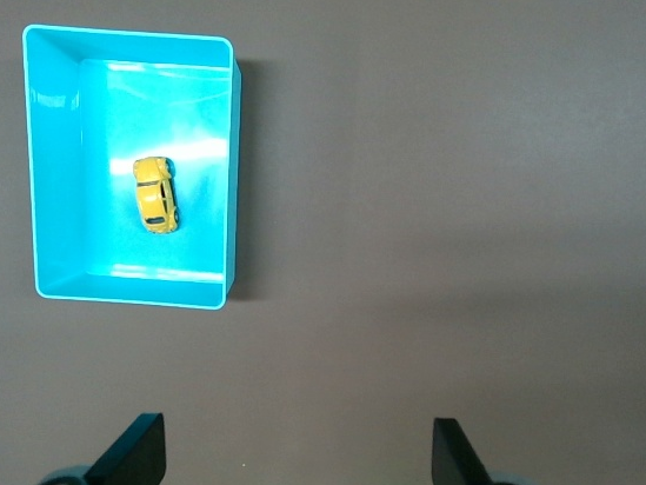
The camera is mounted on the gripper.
Prompt: If the gripper fingers can only open to 0.8 inches, is the yellow beetle car narrow enough to fit between them?
Response: no

Prompt: For moving the turquoise bin at 117,98 to the yellow beetle car, state the direction in the image: up or down.
Response: down

